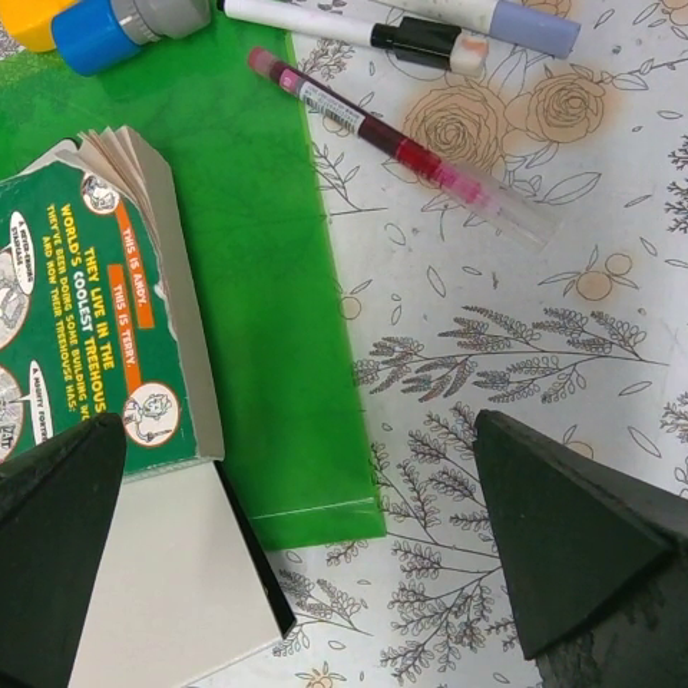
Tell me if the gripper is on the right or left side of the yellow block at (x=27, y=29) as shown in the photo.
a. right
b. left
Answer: a
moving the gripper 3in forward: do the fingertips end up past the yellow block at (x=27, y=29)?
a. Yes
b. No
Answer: b
